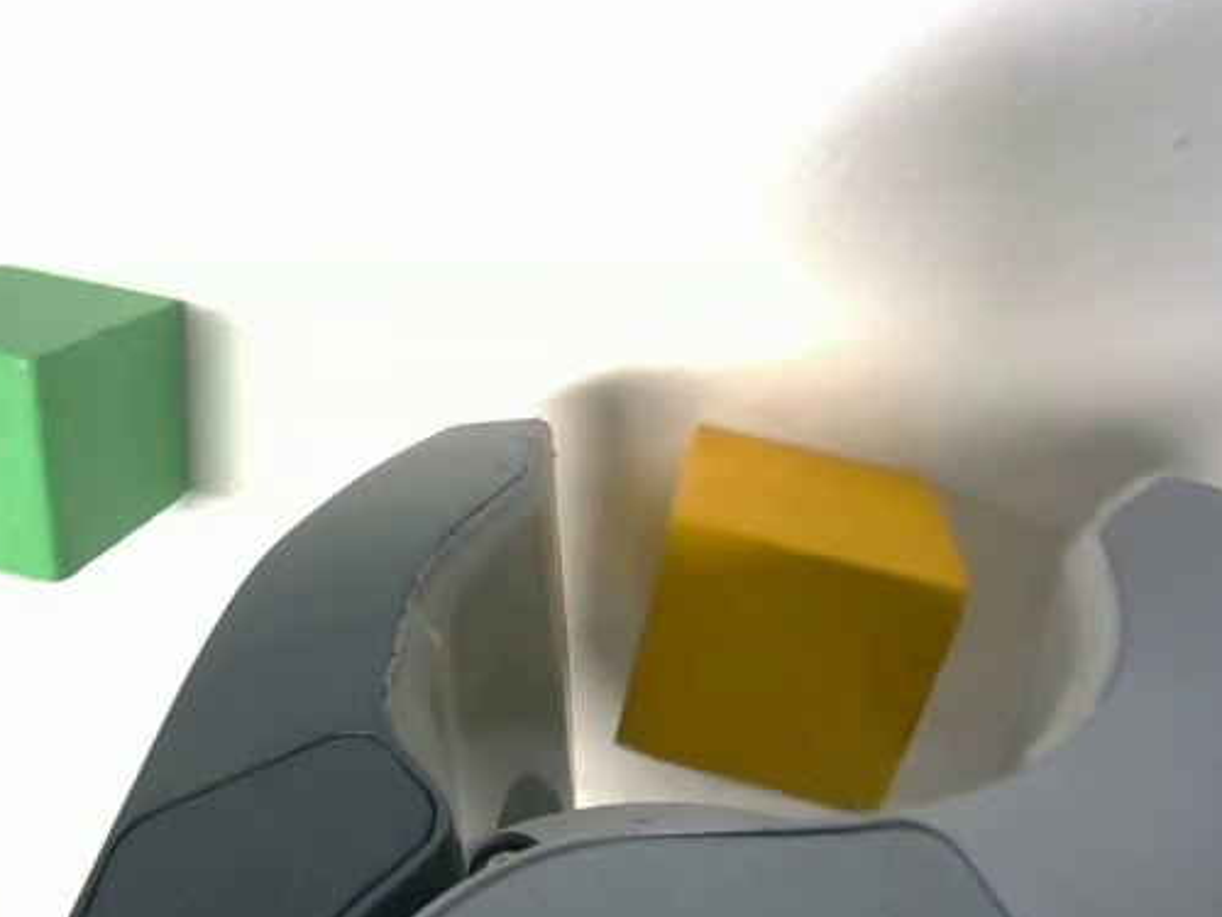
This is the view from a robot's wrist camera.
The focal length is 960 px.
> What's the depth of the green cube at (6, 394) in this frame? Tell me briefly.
The green cube at (6, 394) sits about 5.8 in away.
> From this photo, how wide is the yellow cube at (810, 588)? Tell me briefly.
The yellow cube at (810, 588): about 1.5 in.
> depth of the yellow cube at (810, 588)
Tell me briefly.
Roughly 5.0 in from the viewpoint.
